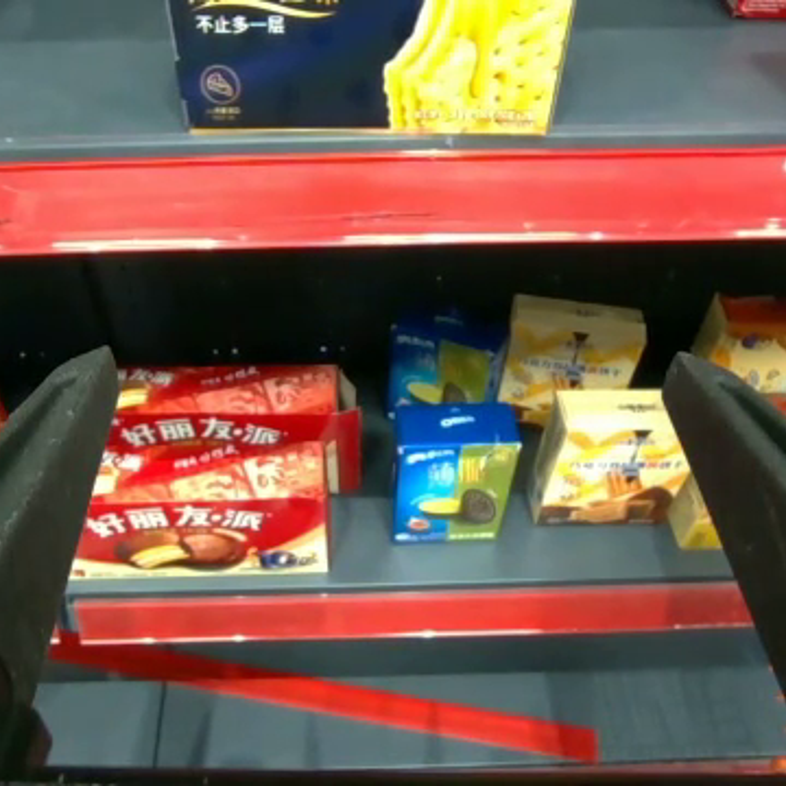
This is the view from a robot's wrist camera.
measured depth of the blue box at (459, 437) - 22.4 inches
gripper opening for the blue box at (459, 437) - 3.8 inches
